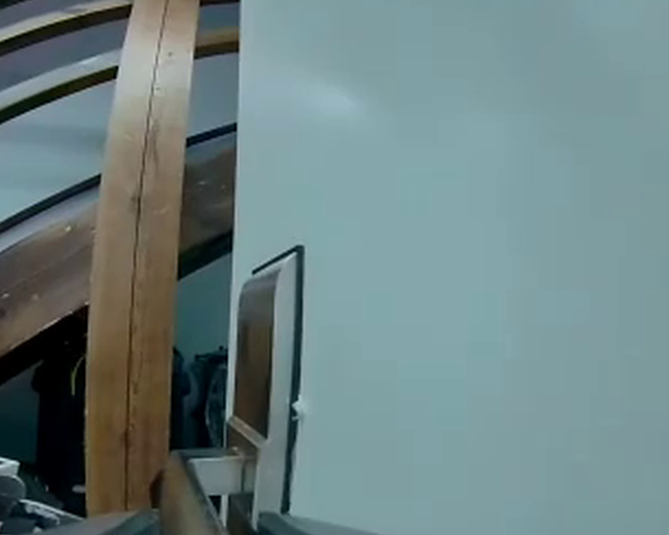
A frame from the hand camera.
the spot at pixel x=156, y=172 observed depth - 0.57m
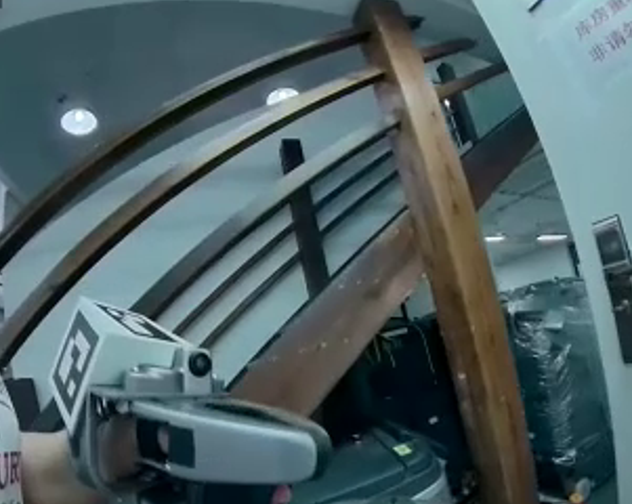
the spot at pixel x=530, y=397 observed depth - 1.08m
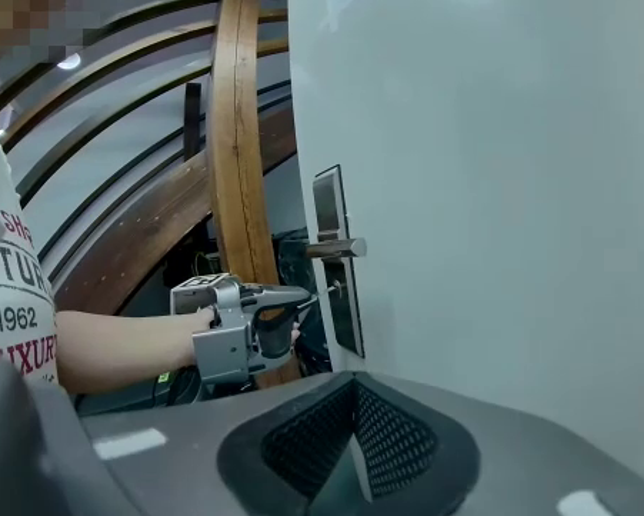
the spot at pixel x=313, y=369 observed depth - 1.29m
